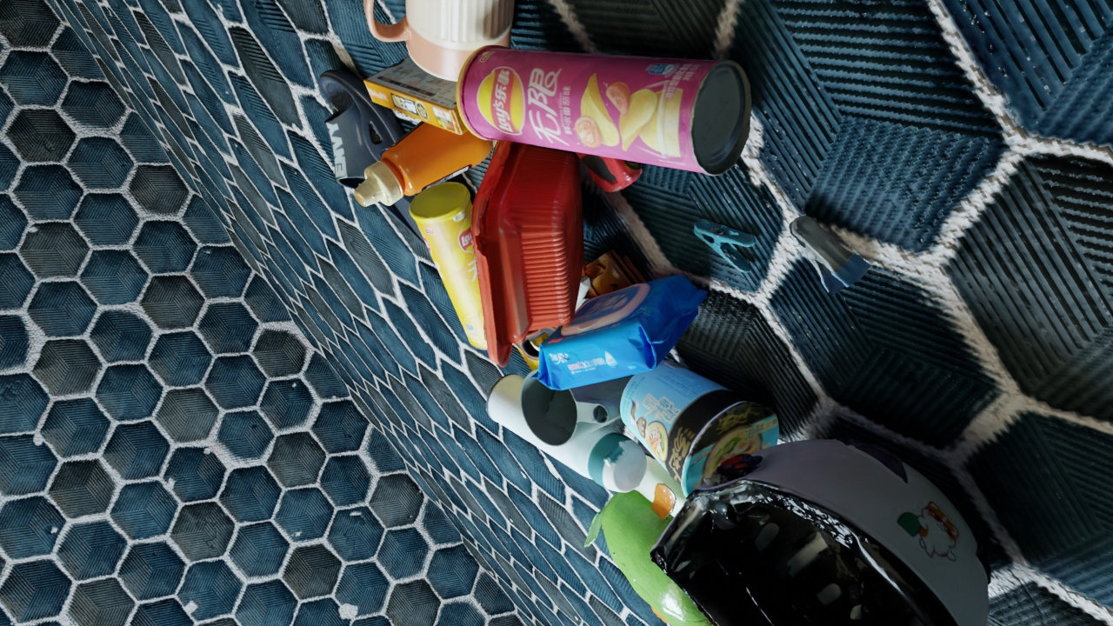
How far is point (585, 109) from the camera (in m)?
0.514
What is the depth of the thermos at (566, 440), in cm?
94.4
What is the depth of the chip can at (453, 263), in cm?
97.0
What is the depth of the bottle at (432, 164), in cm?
76.6
